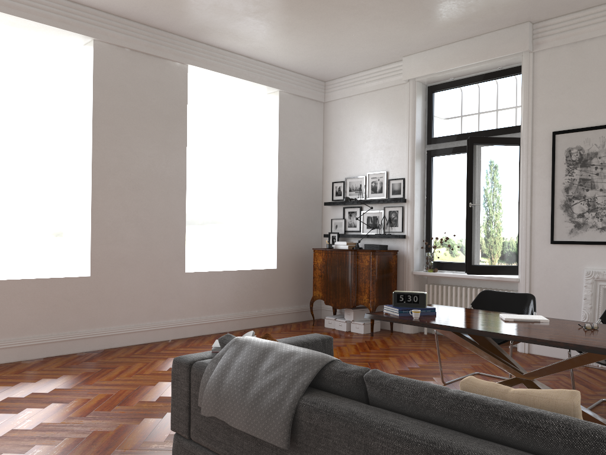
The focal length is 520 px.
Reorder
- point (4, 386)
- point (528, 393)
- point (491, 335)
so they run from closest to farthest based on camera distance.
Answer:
point (528, 393)
point (491, 335)
point (4, 386)

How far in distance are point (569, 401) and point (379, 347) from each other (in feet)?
15.7

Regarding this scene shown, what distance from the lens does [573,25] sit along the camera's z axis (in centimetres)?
601

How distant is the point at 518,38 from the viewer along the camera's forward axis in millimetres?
6365

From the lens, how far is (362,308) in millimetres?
7778

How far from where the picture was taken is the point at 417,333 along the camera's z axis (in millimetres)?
7646

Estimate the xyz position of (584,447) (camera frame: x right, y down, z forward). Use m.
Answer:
(0.90, 0.66, 1.67)

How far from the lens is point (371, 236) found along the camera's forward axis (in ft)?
26.0

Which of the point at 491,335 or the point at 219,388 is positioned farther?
the point at 491,335

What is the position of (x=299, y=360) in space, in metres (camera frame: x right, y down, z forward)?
(-0.02, 0.59, 2.57)

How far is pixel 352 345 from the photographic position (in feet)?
21.9

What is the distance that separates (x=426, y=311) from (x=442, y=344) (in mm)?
2820

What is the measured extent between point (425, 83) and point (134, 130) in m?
4.17

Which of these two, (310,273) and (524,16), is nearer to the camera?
(524,16)

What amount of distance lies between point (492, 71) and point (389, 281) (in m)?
3.17

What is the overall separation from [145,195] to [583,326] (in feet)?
16.6

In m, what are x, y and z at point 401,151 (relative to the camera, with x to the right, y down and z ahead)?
(1.46, -1.28, 7.75)

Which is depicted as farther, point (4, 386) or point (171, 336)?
point (171, 336)

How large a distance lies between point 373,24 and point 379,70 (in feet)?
5.18

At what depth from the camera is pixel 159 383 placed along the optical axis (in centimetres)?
485

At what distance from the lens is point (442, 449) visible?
1.86 m

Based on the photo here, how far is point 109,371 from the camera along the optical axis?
527cm

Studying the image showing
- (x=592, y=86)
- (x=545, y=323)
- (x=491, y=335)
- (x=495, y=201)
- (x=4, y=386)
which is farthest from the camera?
(x=495, y=201)
